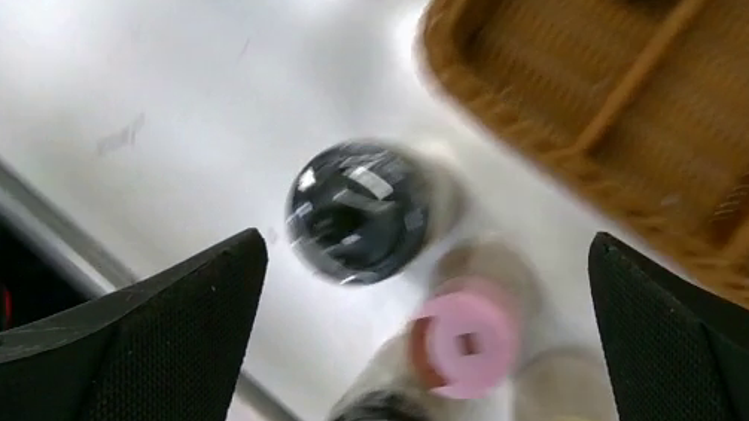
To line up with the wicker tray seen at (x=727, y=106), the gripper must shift right.
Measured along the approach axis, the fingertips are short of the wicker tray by 15.5 centimeters.
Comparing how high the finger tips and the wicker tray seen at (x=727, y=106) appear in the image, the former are lower.
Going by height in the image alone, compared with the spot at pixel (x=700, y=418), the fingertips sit higher.
